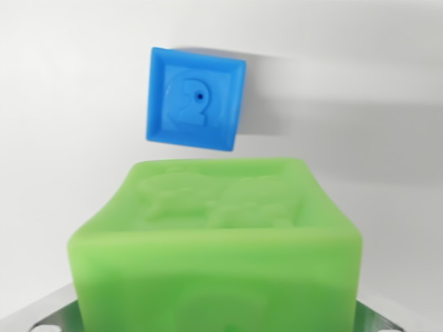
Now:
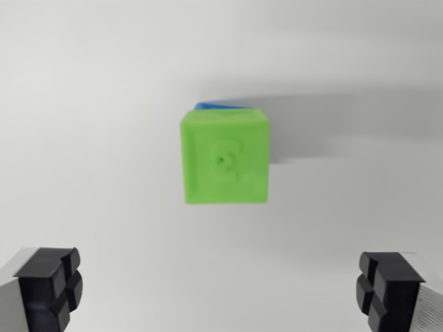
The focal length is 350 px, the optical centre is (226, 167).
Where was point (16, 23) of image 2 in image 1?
out of view
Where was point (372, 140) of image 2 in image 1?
[385, 109]
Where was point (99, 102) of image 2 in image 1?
[41, 45]
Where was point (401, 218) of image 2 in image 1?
[415, 210]
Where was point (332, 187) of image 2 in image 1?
[333, 168]
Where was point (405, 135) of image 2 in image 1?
[426, 104]
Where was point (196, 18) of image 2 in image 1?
out of view
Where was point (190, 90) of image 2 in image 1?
[158, 34]
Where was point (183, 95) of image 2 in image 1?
[150, 40]
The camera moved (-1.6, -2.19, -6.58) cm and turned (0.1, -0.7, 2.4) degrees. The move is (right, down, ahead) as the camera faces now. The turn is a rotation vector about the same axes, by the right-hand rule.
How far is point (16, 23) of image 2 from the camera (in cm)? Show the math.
Match in image 1: out of view, so can't triangulate
Depth by eye ≈ 29.6 cm
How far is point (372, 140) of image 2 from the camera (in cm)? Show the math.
Match in image 1: (385, 109)
Lens distortion: small
With the camera's turn undone = (385, 109) rotated by (-0.1, 0.7, -2.4) degrees = (388, 103)
Shift in y = 103 - 140 = -37 px
Pixels from centre = 103 - 167 = -64 px
Depth = (focal length × move down - pixels from centre × move ahead) / shift = (350 × (-2.19) - (-64) × (-6.58)) / (-37) = (-766.5 - 421.12) / (-37) = -1187.62 / (-37) = 32.1 cm
